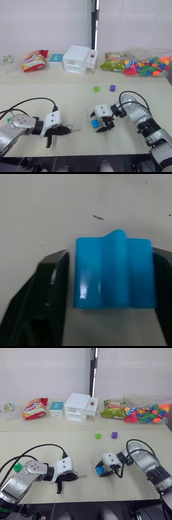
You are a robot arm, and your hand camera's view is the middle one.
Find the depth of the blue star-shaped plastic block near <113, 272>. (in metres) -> Roughly 0.079 metres.
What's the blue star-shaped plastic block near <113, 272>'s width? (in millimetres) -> Looks like 33 millimetres.
